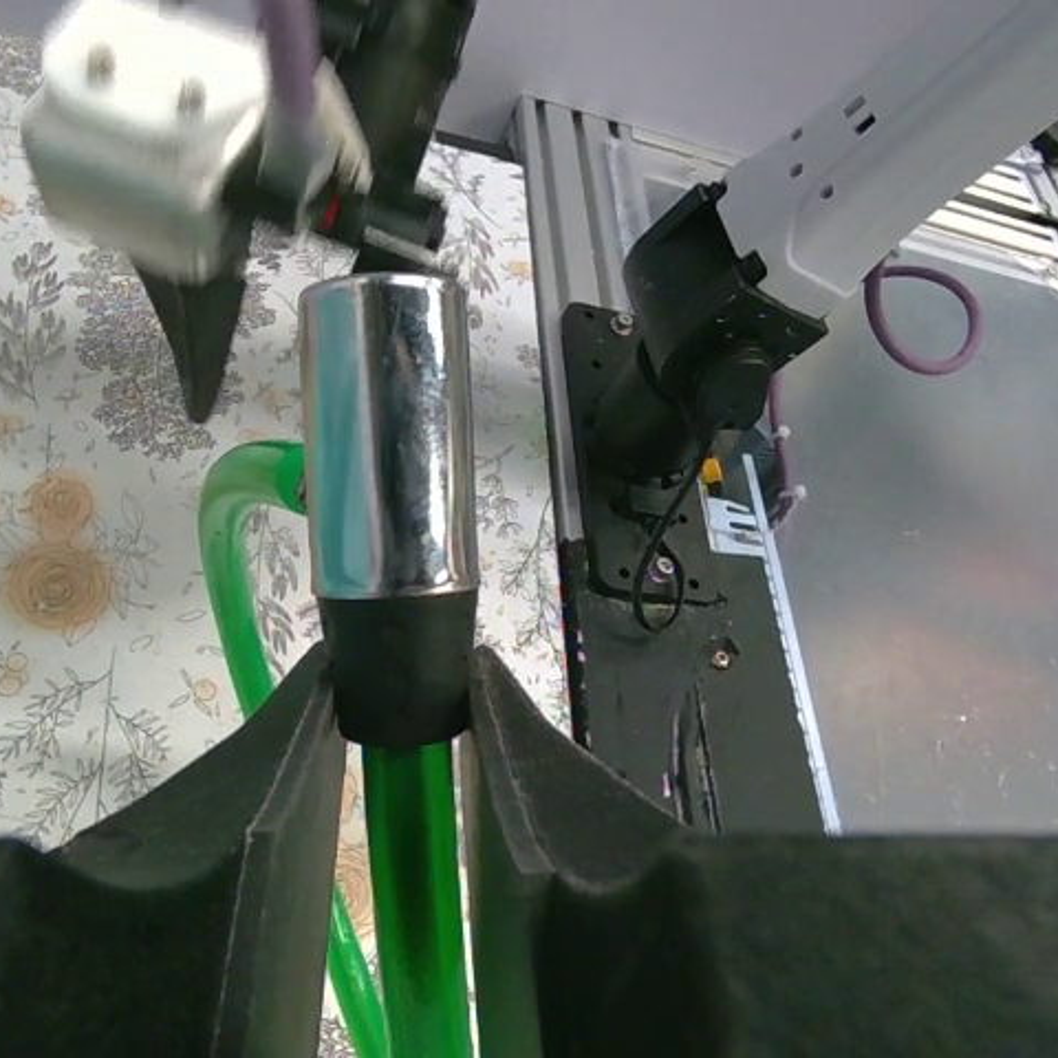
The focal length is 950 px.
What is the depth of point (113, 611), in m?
0.40
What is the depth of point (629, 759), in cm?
43.9
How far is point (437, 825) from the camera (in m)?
0.13
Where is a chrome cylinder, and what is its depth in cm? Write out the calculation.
Position in the image: (384, 362)
Edges: (381, 273), (396, 595)
Apparent size = √((396 - 381)² + (595 - 273)²) = 322 px
Real size ≈ 3.7 cm
Distance = focal length · real size / apparent size = 950 · 3.7 / 322 = 10.9 cm
